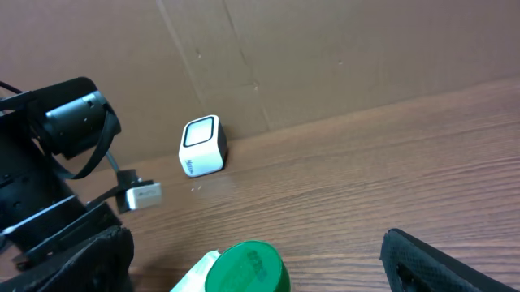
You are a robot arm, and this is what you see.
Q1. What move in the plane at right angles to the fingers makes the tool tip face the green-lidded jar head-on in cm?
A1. left by 0.8 centimetres / down by 10.6 centimetres

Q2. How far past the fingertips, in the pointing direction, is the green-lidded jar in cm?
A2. 7.6 centimetres

